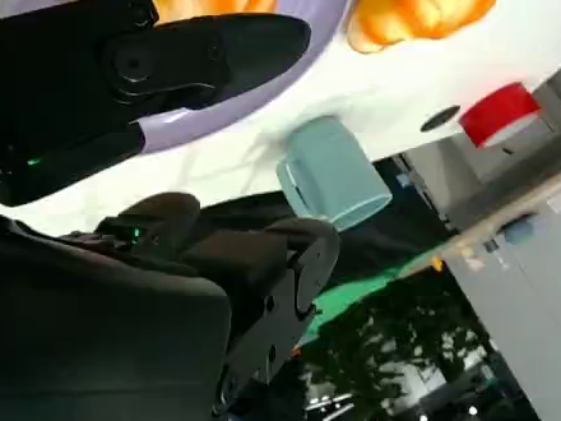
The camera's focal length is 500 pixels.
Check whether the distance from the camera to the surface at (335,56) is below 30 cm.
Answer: No.
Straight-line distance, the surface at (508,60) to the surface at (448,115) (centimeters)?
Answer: 10.8 cm.
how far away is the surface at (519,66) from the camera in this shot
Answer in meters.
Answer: 0.624 m.
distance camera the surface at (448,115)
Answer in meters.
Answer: 0.670 m.
